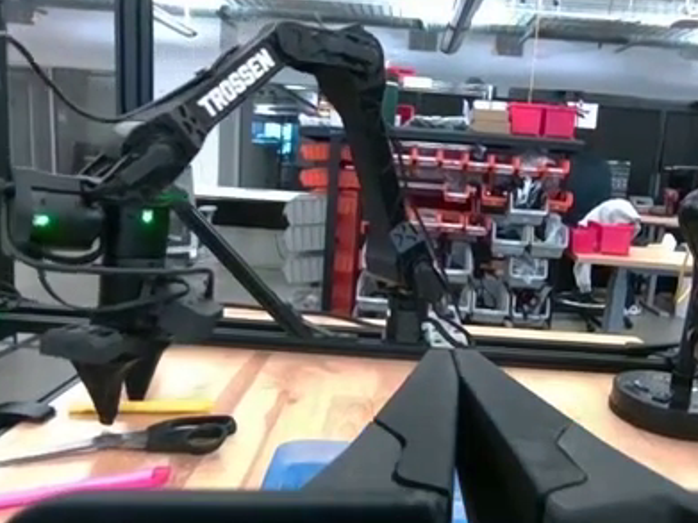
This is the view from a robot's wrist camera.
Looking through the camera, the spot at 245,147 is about 14.8 feet away.
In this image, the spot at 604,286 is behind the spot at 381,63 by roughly 5.8 feet.
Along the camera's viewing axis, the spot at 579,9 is 14.2 feet out.
